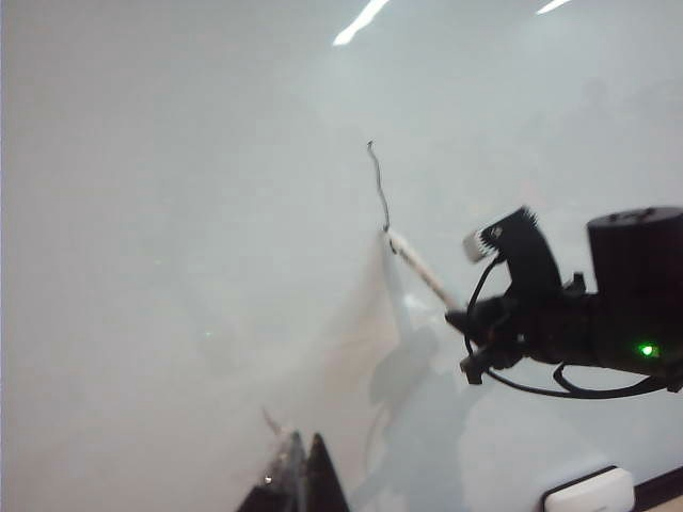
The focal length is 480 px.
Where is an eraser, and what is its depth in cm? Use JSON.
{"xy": [589, 493], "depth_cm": 63.2}
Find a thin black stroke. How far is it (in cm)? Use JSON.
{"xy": [379, 184], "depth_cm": 53.3}
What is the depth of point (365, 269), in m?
0.541
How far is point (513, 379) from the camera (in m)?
0.610
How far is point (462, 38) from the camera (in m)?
0.536
